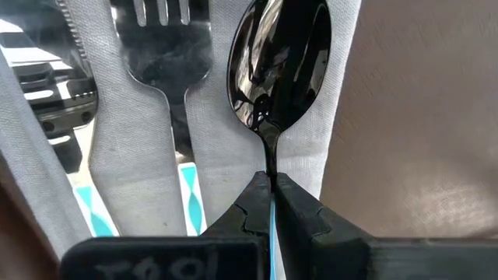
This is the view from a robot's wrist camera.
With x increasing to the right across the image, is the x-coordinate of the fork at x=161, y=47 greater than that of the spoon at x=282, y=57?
no
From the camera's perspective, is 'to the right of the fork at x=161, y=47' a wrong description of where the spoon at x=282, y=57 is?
no
